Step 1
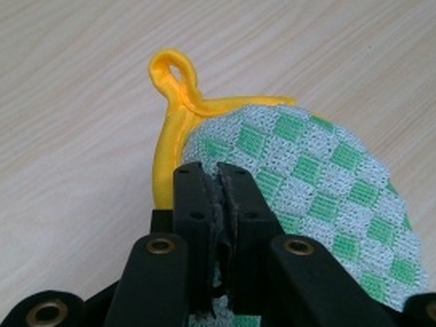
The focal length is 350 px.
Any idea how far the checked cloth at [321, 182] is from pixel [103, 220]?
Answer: 122 mm
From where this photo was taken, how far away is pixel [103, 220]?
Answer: 196 mm
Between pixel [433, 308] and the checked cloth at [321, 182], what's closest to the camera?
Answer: pixel [433, 308]
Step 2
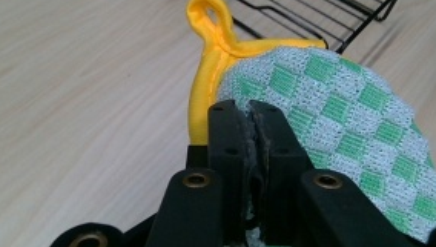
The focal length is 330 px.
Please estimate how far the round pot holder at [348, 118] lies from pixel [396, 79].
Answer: 200 mm
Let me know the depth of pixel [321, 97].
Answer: 136 mm
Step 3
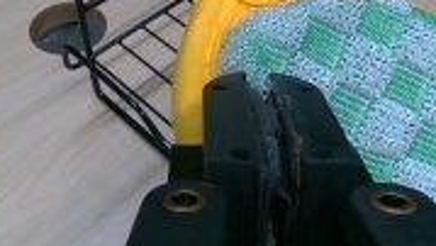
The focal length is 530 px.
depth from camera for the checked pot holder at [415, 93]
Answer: 135 mm
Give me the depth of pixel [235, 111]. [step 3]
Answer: 97 mm
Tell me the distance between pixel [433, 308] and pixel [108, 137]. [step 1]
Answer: 194 mm
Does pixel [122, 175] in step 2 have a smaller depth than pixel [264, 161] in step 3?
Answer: no
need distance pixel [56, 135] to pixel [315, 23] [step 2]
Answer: 263 mm
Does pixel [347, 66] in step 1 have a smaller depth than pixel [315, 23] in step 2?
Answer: yes
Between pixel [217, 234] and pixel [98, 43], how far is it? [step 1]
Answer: 211 mm
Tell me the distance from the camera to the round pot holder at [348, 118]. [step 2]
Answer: 137 mm
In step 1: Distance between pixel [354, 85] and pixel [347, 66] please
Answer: 17 mm
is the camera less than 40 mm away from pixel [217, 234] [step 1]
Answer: no
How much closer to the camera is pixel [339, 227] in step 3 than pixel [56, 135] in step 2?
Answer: 185 mm
